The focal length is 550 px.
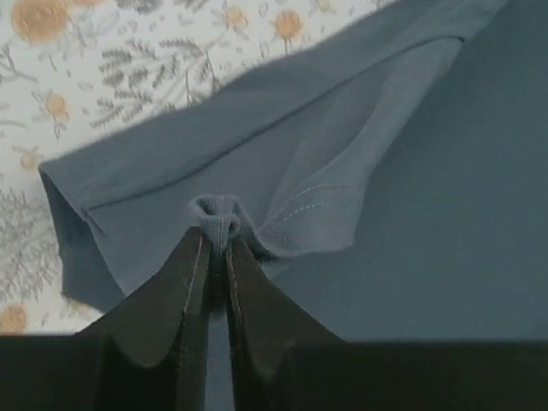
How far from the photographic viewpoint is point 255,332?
0.262 ft

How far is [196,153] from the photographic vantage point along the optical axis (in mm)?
360

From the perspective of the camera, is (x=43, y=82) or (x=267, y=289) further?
(x=43, y=82)

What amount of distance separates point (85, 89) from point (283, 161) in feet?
0.474

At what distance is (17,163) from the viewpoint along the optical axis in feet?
1.152

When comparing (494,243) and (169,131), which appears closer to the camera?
(169,131)

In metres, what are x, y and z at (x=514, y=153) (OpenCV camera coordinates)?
(0.165, -0.036, 0.390)

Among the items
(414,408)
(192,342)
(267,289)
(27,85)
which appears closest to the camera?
(414,408)

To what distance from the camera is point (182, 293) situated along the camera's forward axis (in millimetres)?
96

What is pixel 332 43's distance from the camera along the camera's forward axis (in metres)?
0.378

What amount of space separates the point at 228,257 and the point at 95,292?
0.255m

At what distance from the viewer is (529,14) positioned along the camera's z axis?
396 millimetres

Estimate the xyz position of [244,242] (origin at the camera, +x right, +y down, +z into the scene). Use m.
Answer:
(-0.007, 0.009, 0.133)

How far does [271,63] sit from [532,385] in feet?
1.170

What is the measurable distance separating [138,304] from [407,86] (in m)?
0.317

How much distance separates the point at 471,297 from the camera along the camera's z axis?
0.379 m

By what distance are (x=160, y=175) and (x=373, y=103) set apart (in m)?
0.150

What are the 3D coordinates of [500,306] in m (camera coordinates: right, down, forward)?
(0.149, 0.066, 0.381)

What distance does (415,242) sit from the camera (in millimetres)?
380

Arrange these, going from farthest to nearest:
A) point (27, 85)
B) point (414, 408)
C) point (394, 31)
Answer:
1. point (394, 31)
2. point (27, 85)
3. point (414, 408)

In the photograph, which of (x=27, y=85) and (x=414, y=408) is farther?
(x=27, y=85)

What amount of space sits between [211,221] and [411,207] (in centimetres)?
26.5

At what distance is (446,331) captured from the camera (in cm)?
37.5
